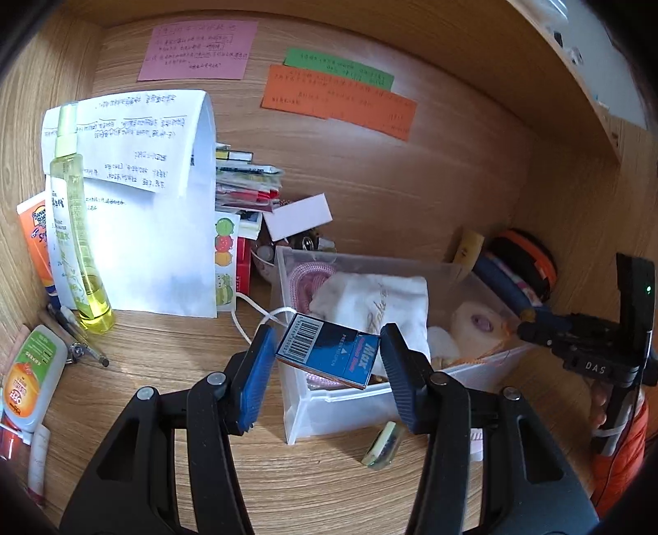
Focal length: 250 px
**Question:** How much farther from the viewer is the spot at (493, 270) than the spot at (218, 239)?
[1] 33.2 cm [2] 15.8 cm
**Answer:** 2

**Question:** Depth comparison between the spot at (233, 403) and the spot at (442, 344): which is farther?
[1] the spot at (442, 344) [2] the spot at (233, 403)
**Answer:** 1

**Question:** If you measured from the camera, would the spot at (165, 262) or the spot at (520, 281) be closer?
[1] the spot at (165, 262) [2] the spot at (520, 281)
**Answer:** 1

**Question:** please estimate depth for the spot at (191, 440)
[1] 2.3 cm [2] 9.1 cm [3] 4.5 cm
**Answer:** 3

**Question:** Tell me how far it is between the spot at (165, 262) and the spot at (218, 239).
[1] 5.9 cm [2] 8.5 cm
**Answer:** 1

